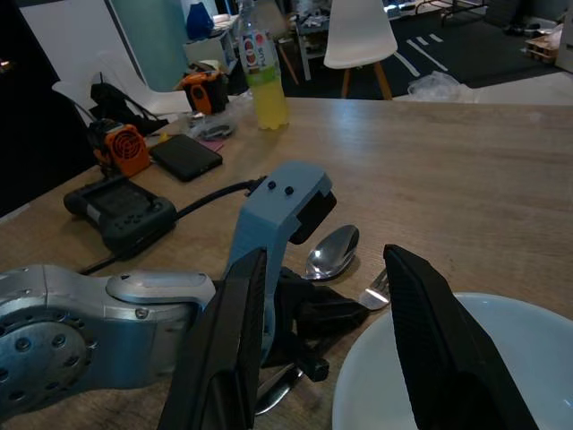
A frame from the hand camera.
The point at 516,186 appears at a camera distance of 34.9 centimetres.
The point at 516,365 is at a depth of 19.3 centimetres.
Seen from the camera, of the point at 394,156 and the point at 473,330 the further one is the point at 394,156.
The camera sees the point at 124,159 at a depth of 57.8 centimetres.
